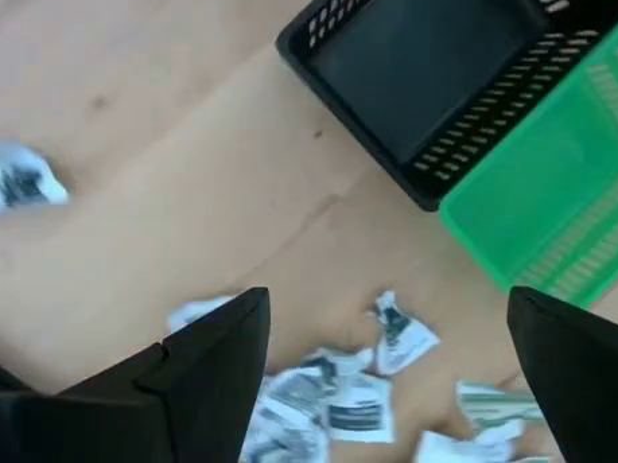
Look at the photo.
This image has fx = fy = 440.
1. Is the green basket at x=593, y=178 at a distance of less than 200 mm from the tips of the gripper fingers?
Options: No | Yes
No
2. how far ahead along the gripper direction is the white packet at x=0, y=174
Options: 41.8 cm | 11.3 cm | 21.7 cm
11.3 cm
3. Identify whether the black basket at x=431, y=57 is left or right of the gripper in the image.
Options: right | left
right
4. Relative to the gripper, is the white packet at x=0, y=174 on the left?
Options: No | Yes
Yes
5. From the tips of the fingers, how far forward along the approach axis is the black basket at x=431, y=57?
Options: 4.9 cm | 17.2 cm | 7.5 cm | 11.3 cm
17.2 cm
